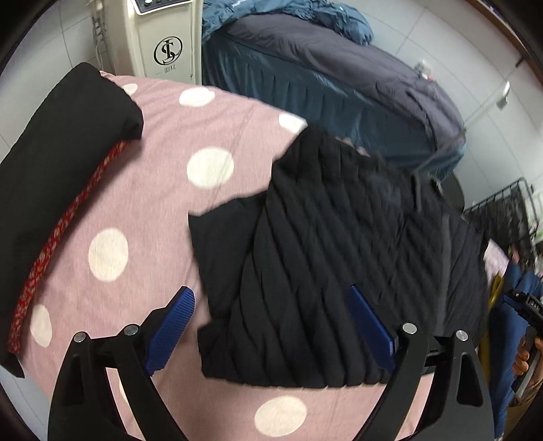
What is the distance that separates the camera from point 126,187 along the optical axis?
0.246m

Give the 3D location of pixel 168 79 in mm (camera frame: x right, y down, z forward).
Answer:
(-441, -640, 650)

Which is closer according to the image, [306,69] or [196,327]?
[196,327]

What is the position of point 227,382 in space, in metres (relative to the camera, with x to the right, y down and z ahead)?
(-0.051, 0.183, 0.192)

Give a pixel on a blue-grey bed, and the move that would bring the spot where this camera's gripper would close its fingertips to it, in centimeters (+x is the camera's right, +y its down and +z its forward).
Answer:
(322, 85), offset (21.1, -61.2, 55.4)

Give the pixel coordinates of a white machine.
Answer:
(163,41)

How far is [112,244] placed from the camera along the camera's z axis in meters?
0.218

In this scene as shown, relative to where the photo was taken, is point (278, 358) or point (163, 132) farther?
point (163, 132)

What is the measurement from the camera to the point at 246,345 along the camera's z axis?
0.578 ft

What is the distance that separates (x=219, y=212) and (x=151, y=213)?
10.1cm

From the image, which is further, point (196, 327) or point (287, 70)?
point (287, 70)

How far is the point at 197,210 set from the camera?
25.9 cm

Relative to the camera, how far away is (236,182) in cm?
28.4

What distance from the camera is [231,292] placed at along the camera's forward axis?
0.203 metres

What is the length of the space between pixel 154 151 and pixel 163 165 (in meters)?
0.035

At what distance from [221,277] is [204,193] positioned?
12.1cm

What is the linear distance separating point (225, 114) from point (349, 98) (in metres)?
0.584

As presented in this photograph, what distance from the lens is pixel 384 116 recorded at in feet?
2.004

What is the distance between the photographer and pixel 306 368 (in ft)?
0.571

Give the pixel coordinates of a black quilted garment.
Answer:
[322, 265]
